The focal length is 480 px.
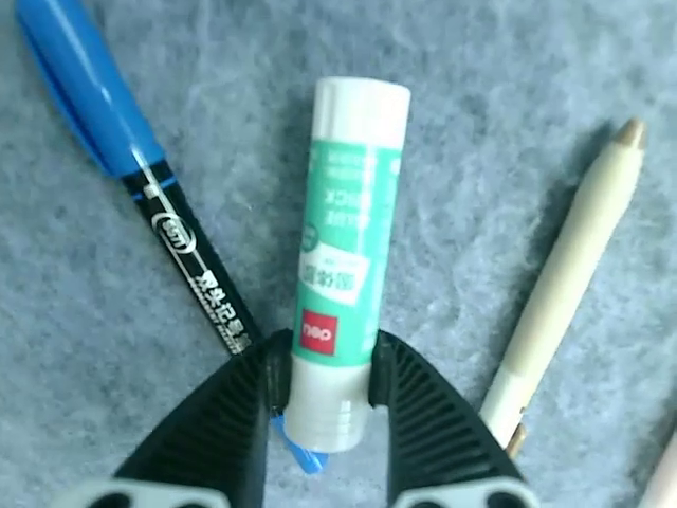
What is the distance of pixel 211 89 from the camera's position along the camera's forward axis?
107 mm

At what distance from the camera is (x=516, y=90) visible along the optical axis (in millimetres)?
106

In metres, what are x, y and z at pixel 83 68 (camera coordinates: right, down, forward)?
(-0.054, -0.038, 0.097)

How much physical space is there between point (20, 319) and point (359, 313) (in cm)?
9.9

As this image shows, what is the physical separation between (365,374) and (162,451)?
0.046 metres

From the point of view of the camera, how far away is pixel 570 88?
10.5cm

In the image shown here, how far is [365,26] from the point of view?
101 mm

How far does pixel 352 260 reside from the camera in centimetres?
9.8

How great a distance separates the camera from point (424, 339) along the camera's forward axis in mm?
132

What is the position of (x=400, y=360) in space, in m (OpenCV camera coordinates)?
(0.011, 0.025, 0.111)

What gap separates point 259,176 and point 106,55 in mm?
40

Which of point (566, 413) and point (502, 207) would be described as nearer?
point (502, 207)

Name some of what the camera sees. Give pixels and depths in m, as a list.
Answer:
- blue pen (127, 159): 0.103 m
- slim matte cream pen (572, 286): 0.116 m
- glue stick (349, 243): 0.096 m

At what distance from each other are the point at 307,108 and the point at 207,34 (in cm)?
2.6

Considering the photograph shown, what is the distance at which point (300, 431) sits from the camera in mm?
113

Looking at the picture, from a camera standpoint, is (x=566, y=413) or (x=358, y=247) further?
(x=566, y=413)

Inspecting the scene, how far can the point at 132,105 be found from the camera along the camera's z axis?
103mm

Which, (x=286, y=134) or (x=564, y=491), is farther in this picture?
(x=564, y=491)
